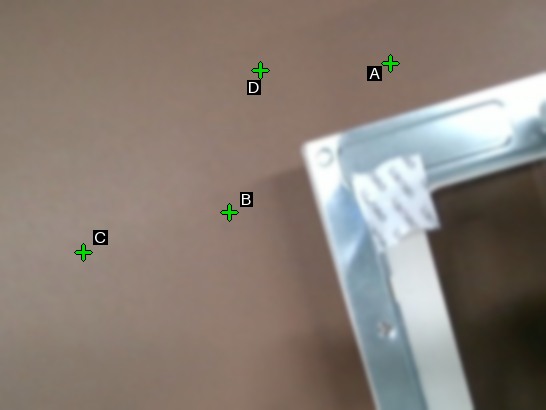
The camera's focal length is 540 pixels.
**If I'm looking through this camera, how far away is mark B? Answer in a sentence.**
It's roughly 27.3 centimeters from the lens.

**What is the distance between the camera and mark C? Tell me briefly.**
Around 28.1 centimeters.

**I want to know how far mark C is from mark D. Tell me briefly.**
Around 12.7 centimeters.

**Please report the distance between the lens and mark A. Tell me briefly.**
Roughly 26.5 centimeters from the viewpoint.

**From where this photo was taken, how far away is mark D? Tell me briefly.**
Roughly 27.2 centimeters.

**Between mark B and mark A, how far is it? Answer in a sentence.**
My estimate is 10.8 centimeters.

